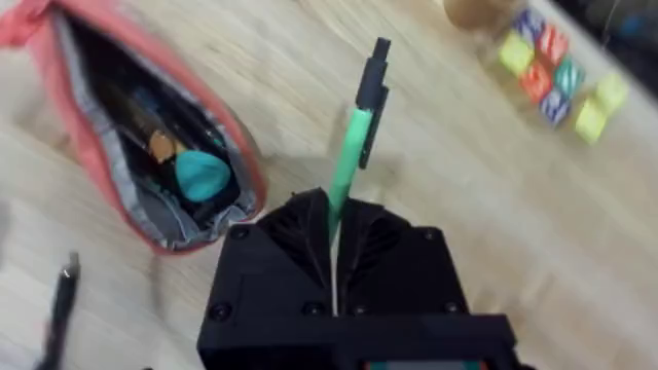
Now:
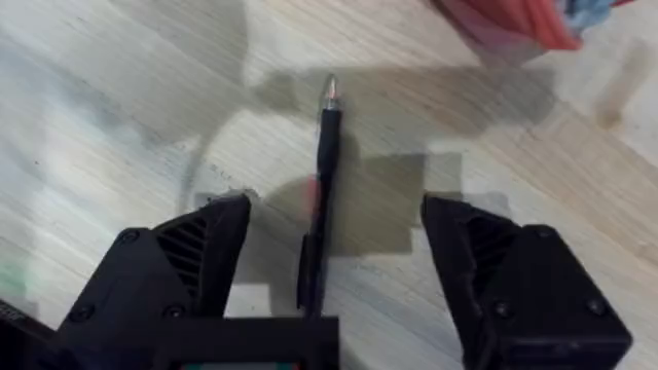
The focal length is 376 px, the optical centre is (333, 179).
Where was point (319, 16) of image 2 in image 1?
[67, 213]
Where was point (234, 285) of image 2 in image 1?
out of view
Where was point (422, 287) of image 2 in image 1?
out of view
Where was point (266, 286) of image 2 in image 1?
out of view
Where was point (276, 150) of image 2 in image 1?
[25, 303]
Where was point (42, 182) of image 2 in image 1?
out of view
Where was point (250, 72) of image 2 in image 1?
[10, 248]
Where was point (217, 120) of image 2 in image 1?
out of view
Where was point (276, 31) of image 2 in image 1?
[33, 221]
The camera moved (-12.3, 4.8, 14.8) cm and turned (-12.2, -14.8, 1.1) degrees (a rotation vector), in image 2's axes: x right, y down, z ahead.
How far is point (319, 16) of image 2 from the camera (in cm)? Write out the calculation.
Match in image 1: (67, 213)
Lens distortion: small
Without the rotation = (67, 213) rotated by (12.2, 14.8, -1.1) degrees = (192, 137)
Disparity in x = 192 − 319 = -127 px
Pixels from centre = 192 − 333 = -141 px
Depth = (focal length × move right − pixels from centre × move ahead) / disparity = (376 × (-12.3) − (-141) × 14.8) / (-127) = (-4624.8 − (-2086.8)) / (-127) = -2538 / (-127) = 20.0 cm
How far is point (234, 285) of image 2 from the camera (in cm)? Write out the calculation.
Match in image 1: out of view, so can't triangulate
Estimated depth ≈ 23.1 cm
